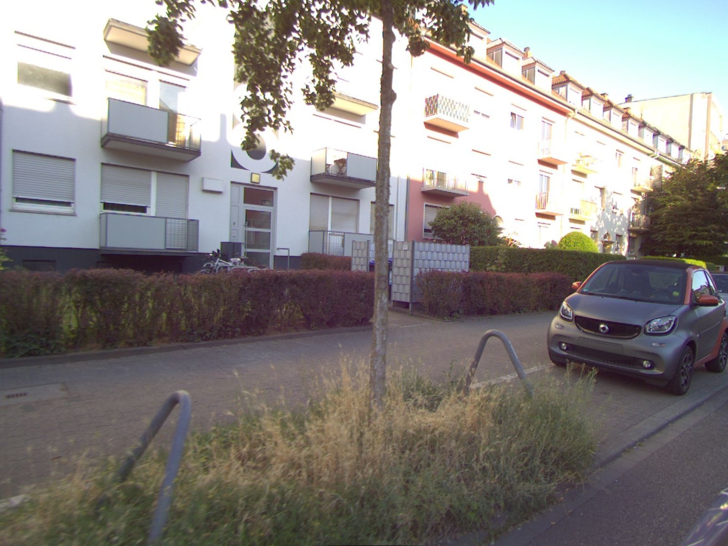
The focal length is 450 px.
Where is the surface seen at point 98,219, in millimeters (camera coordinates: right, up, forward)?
(-7109, 1373, 12223)

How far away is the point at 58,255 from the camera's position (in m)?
11.8

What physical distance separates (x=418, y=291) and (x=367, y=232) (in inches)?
301

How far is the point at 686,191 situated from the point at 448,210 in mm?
25347

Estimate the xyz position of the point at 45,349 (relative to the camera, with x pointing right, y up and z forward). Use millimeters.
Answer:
(-3753, -872, 5419)

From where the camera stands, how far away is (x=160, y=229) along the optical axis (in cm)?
1227

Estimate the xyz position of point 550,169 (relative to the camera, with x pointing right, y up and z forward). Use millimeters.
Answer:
(11046, 5928, 26447)

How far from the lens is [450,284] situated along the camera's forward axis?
9890mm

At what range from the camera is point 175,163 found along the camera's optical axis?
13362 millimetres

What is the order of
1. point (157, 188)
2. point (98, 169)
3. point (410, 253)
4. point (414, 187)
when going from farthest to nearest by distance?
1. point (414, 187)
2. point (157, 188)
3. point (98, 169)
4. point (410, 253)

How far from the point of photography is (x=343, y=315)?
846 centimetres

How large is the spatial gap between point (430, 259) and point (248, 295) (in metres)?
5.44

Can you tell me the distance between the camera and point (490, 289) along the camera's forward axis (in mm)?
10744

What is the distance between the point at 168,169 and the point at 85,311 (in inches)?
337

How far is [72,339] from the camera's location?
592 cm

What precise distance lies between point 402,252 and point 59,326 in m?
7.15

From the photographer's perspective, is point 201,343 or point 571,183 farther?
point 571,183

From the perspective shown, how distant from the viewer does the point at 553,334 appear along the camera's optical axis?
612 cm

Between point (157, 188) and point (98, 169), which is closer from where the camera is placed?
point (98, 169)

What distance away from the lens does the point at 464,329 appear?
879 cm

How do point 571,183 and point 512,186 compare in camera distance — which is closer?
point 512,186

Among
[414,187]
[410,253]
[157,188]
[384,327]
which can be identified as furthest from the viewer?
[414,187]

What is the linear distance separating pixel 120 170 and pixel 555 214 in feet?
76.2
